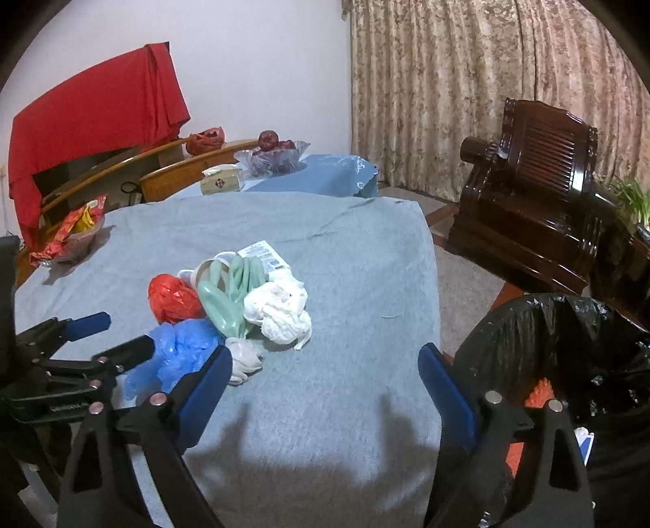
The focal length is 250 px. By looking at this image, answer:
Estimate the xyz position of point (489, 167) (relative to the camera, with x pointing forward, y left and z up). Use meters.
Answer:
(0.963, -0.821, 0.548)

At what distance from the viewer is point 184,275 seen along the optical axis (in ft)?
0.877

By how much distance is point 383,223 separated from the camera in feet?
1.302

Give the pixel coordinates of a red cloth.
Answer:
(94, 113)

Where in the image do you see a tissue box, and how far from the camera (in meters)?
(221, 182), 0.618 meters

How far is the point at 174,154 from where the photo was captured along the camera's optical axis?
47.19 inches

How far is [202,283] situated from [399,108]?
2328 mm

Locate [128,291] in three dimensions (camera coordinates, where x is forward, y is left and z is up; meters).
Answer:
(0.305, 0.311, -0.022)

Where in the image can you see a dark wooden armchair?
[540, 195]

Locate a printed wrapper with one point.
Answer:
[264, 253]

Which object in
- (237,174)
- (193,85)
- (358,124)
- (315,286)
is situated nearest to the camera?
(315,286)

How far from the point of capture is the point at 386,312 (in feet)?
0.751

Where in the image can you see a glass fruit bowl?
(272, 156)

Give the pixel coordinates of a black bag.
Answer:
[569,349]

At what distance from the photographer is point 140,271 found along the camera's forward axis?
0.349m

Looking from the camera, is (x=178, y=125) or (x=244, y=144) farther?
(x=244, y=144)

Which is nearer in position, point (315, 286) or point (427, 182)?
point (315, 286)

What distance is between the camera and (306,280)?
0.293 meters

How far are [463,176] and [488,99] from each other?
715 millimetres

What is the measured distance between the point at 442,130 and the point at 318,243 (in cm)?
198.3

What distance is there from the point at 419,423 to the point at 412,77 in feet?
7.825

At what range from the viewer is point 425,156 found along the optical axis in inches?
73.94

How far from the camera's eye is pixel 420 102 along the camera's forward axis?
1.626 meters
